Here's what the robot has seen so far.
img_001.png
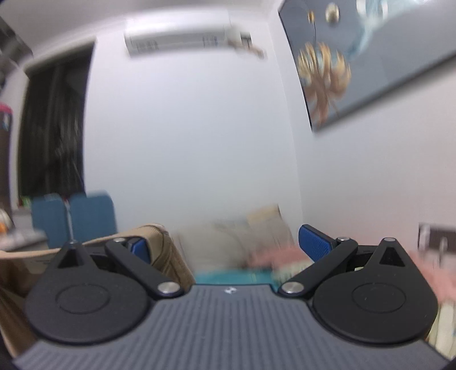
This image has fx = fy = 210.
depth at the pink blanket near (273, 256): 1.03 metres
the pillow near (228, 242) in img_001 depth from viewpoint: 1.19 metres
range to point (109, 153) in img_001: 1.34 metres
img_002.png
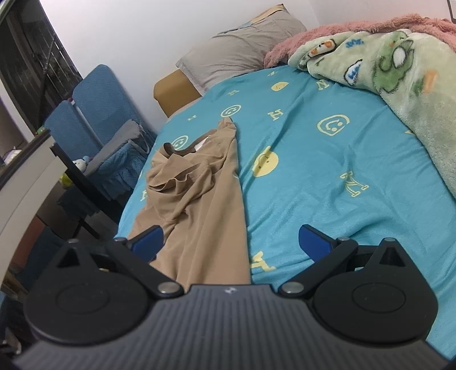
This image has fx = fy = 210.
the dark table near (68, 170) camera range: 0.75 metres
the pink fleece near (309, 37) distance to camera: 0.62 metres
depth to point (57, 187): 1.34 metres
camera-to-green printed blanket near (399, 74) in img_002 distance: 0.29 metres
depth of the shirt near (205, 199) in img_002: 0.37 metres
